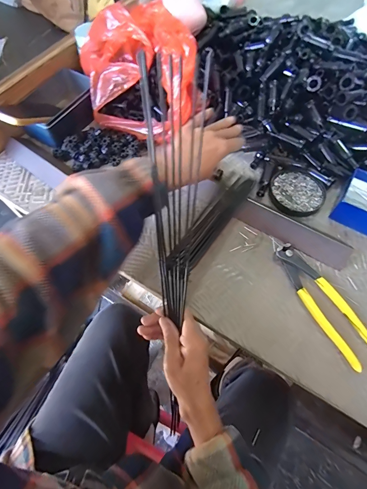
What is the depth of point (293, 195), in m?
0.45
